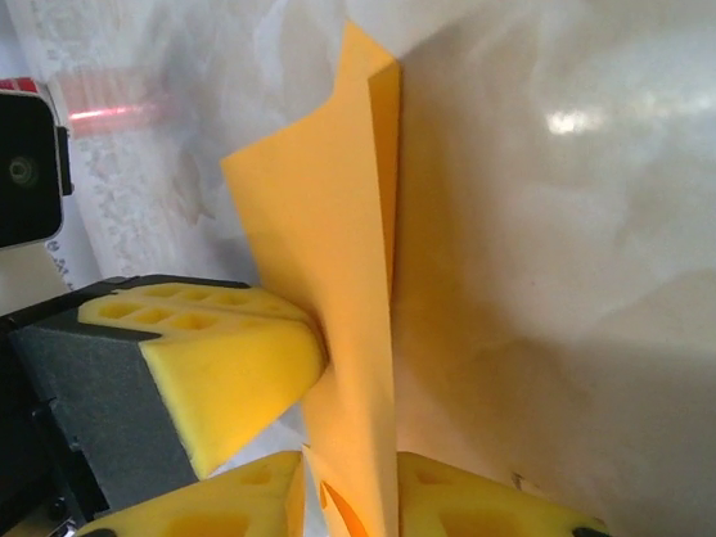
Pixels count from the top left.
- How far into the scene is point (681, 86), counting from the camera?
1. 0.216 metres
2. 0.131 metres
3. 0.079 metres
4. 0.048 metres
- 4. 0.048 metres
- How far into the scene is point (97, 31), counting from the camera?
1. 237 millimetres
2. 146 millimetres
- 1. 237 millimetres
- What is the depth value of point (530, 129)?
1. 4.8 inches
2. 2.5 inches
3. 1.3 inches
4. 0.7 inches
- 2. 2.5 inches
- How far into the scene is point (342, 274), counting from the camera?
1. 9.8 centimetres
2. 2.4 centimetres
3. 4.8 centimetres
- 1. 9.8 centimetres
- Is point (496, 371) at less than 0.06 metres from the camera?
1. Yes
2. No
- 2. No
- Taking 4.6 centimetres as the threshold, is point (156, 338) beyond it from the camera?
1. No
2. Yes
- 2. Yes
